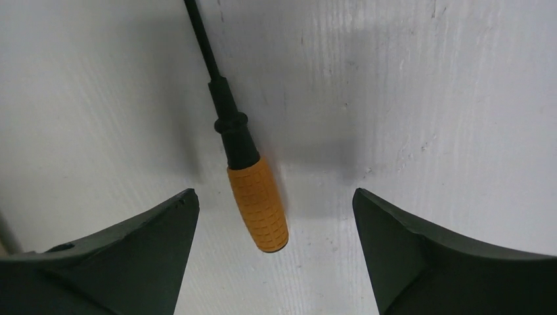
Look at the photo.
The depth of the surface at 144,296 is 89mm.
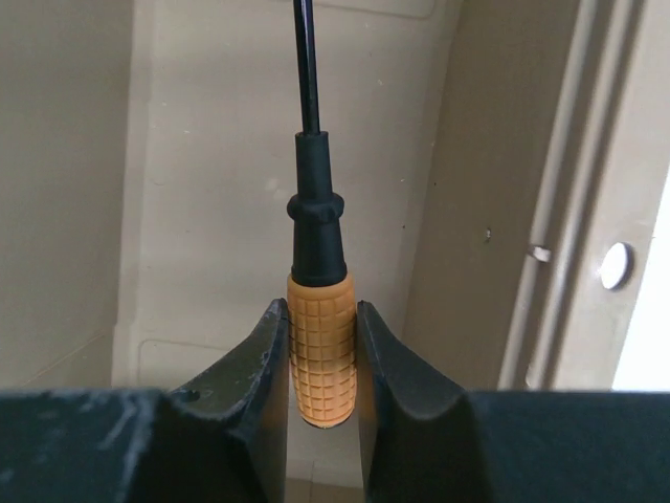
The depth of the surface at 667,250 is 300mm.
